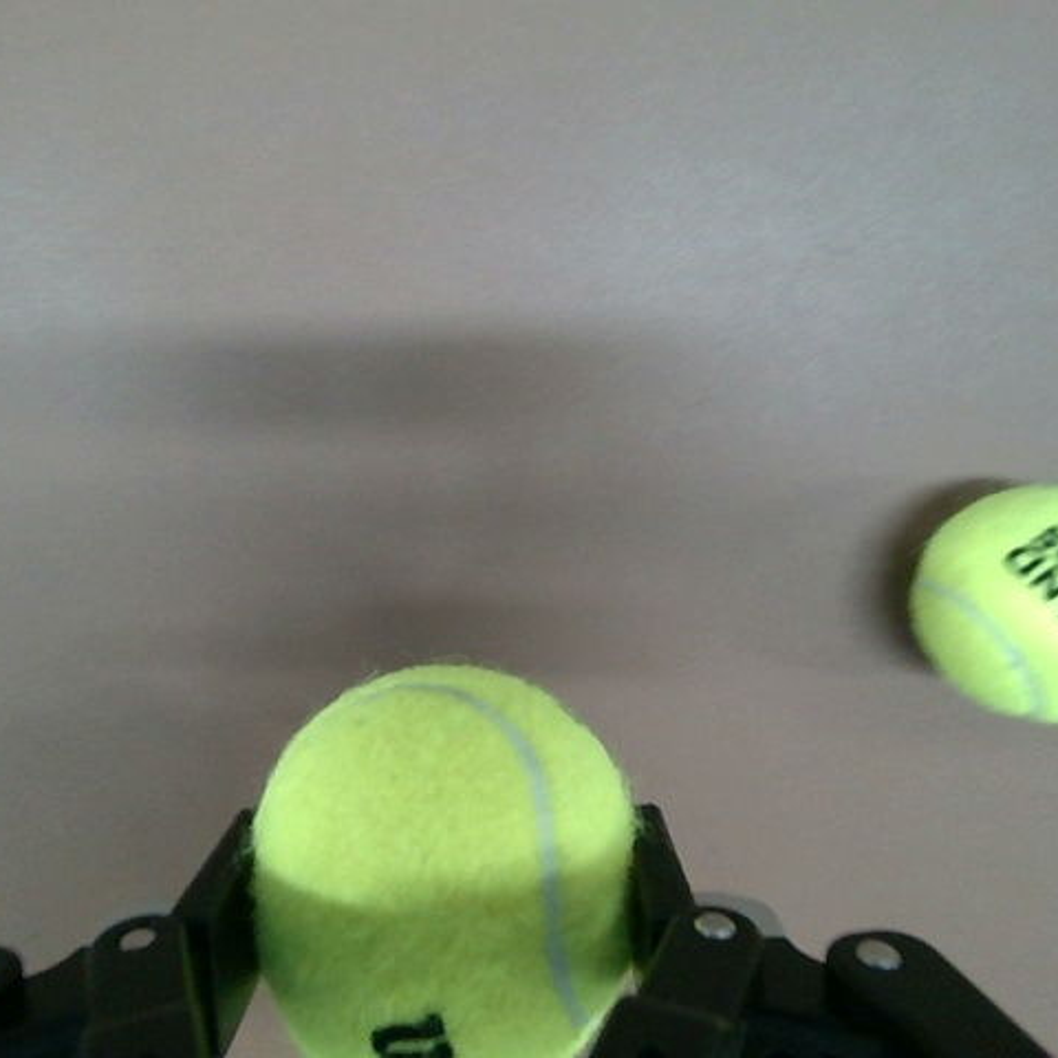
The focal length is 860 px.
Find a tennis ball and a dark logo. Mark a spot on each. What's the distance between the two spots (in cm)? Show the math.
Tennis ball: pixel (444, 827), depth ≈ 12.6 cm
Dark logo: pixel (1056, 563), depth ≈ 22.1 cm
Difference in the image plane ≈ 15.7 cm
Depth difference = 22.1 - 12.6 = 9.5 cm
Distance = √(difference in the image plane² + depth difference²) = √(15.7² + 9.5²) = 18.4 cm
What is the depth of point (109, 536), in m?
0.308
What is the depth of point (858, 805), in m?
0.301
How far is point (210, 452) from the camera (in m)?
0.296
